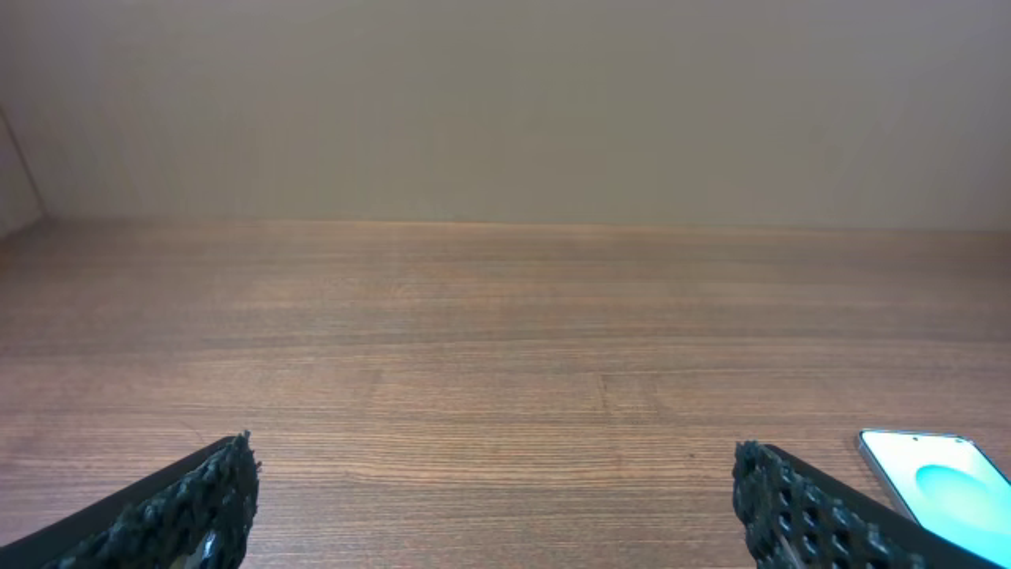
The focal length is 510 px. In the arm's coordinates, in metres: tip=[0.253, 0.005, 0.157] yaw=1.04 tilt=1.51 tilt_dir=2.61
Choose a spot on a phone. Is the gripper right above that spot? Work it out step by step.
Phone: at (945, 484)
Where the gripper would land: below the image
Gap right in the image ≈ 0.259 m
Gap up in the image ≈ 0.134 m
Image right, in the arm's axes = (cos(yaw), sin(yaw)) = (cos(1.04), sin(1.04)) = (0.506, 0.862)
Image up, in the arm's axes = (-sin(yaw), cos(yaw)) = (-0.862, 0.506)
Move = gap right × image right + gap up × image up = 0.259 × (0.506, 0.862) + 0.134 × (-0.862, 0.506) = (0.016, 0.291) m
Target = tip + move = (0.253, 0.005) + (0.016, 0.291) = (0.269, 0.296) m
Distance to move = √(0.016² + 0.291²) = 0.291 m
Lined up (within 0.02 m)? 0.291 ≥ 0.02, so no
